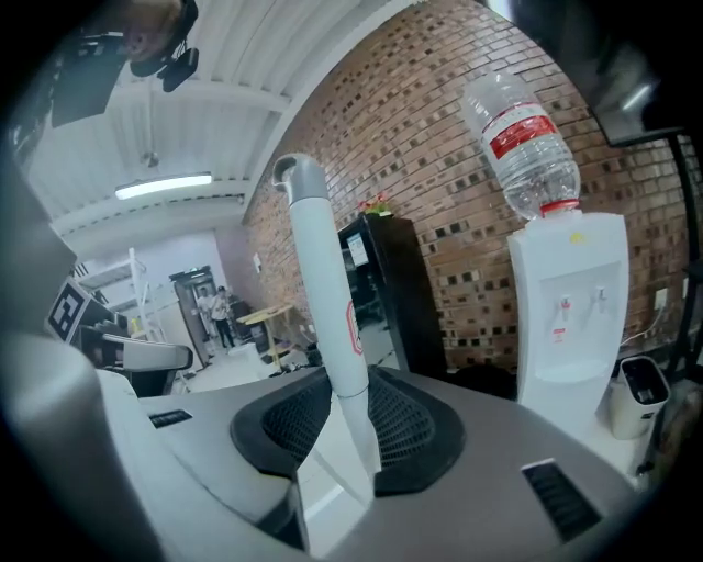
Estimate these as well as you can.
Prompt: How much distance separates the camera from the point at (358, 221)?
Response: 57.8 centimeters

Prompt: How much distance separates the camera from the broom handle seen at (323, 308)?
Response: 8.0 centimeters

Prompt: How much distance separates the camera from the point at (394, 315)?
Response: 57.4 centimeters

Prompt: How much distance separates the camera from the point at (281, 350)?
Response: 195.9 centimeters

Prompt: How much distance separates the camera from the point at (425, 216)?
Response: 80.8 centimeters

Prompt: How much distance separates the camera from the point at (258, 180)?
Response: 197.9 centimeters

